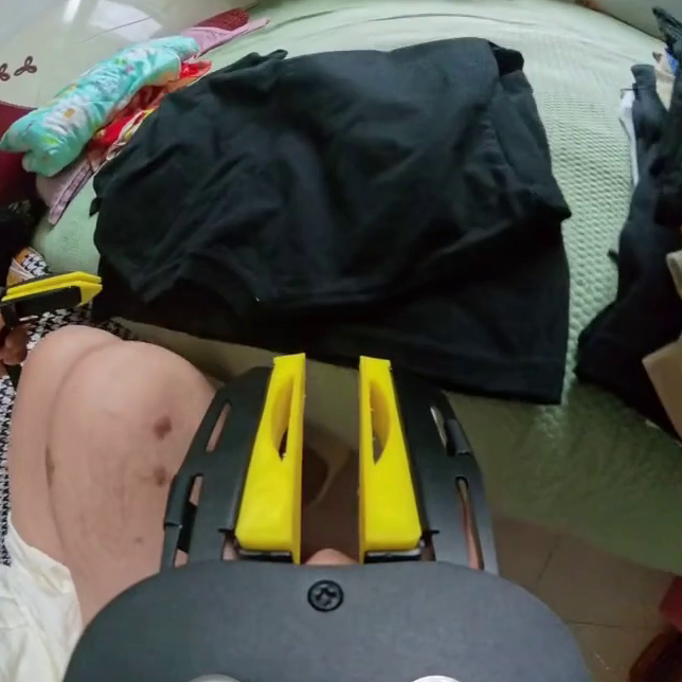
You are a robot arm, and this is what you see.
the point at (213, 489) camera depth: 6 cm
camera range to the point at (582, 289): 13 cm
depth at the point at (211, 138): 28 cm
